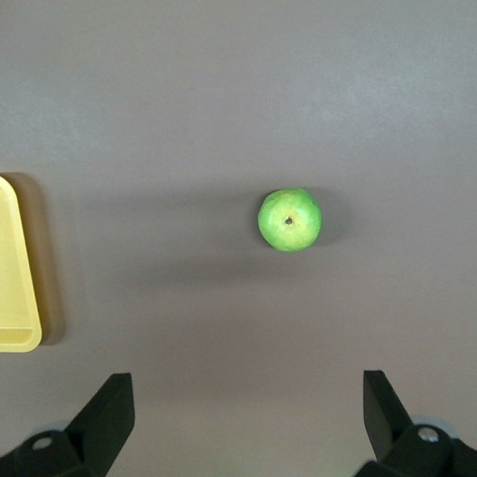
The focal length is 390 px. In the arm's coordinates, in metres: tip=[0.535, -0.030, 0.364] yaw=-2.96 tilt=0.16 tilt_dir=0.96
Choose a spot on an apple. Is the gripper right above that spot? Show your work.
Apple: pixel (290, 213)
Spot straight below the gripper: (290, 229)
Offset right in the picture: about 0.000 m
Offset up in the picture: about 0.018 m
Picture right, in the arm's axes = (cos(yaw), sin(yaw)) = (cos(-2.96), sin(-2.96)) = (-0.984, -0.181)
Picture up, in the arm's axes = (-sin(yaw), cos(yaw)) = (0.181, -0.984)
Move = offset right * picture right + offset up * picture up = 0.000 * (-0.984, -0.181) + 0.018 * (0.181, -0.984) = (0.003, -0.018) m
Target = tip + move = (0.535, -0.030) + (0.003, -0.018) = (0.538, -0.048) m
Distance to move = sqrt(0.003^2 + (-0.018)^2) = 0.018 m
Lined up (within 0.02 m)? 0.018 < 0.02, so yes
